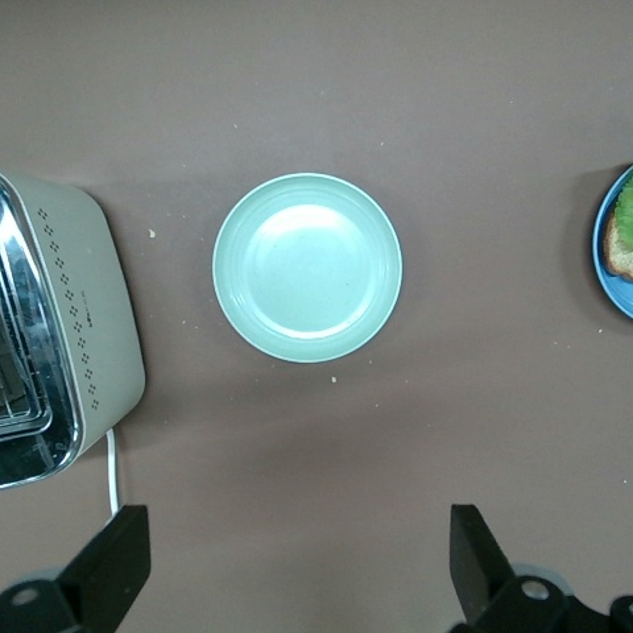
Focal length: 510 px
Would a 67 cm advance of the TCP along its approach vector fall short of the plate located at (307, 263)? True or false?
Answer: False
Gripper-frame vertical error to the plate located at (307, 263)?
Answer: Up: 9.2 cm
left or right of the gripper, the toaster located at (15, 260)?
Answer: Left
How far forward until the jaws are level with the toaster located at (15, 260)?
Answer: 21.3 cm
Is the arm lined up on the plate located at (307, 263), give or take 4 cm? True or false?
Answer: False
